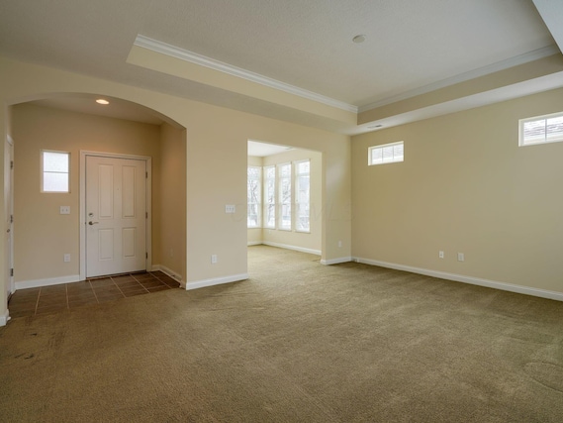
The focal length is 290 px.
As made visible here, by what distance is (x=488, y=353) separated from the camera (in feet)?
8.19

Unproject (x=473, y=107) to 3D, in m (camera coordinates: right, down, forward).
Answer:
(3.03, -1.64, 4.53)

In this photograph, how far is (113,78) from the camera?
3.67 metres

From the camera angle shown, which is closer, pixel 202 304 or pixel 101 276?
pixel 202 304

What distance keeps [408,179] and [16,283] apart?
22.0 feet

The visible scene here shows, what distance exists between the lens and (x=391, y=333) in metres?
2.91

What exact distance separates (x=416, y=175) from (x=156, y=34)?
4.57 m

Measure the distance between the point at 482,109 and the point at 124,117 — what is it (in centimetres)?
602

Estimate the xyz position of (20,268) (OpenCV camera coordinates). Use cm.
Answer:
(-397, 87, 466)

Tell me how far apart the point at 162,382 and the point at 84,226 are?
4081mm

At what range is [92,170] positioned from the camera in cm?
531

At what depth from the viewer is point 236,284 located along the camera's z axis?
185 inches

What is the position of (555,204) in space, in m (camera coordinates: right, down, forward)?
(3.67, -0.09, 3.80)

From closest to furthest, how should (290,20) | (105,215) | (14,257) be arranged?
(290,20) < (14,257) < (105,215)

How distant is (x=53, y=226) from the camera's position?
4.94 meters

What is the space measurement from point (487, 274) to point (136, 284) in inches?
220

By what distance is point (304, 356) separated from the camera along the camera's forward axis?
8.22 feet

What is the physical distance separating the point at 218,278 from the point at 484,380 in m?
3.61

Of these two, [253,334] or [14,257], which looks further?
[14,257]

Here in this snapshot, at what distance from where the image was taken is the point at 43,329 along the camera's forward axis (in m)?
3.13

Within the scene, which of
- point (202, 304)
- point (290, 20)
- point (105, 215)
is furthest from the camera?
point (105, 215)

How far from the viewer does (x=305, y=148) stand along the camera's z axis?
5.80 meters

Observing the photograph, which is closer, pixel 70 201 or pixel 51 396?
pixel 51 396
